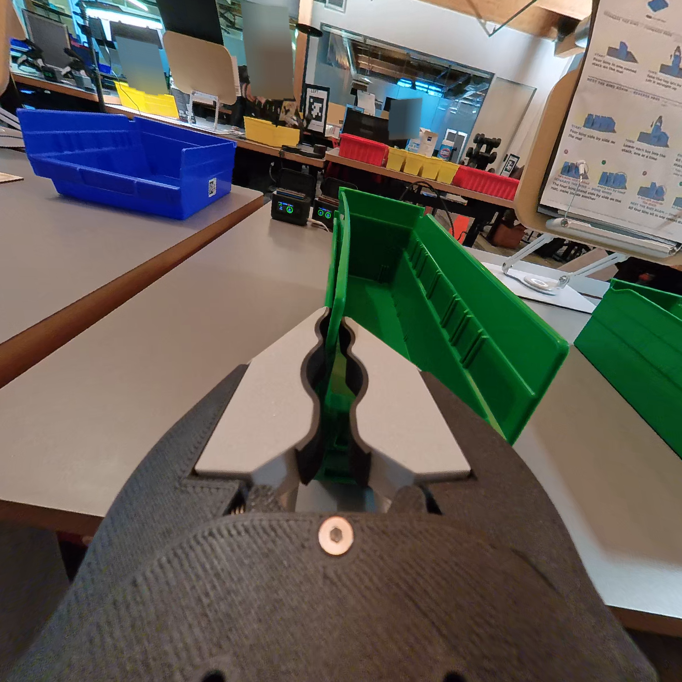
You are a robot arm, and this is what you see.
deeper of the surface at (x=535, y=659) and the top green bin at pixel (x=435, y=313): The top green bin at pixel (x=435, y=313)
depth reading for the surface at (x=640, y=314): 34.1 centimetres
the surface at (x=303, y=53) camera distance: 465.1 centimetres
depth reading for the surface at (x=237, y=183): 186.7 centimetres
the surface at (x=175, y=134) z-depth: 61.5 centimetres
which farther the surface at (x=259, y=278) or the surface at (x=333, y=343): The surface at (x=259, y=278)
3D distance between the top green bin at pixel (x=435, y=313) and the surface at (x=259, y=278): 24.8 centimetres
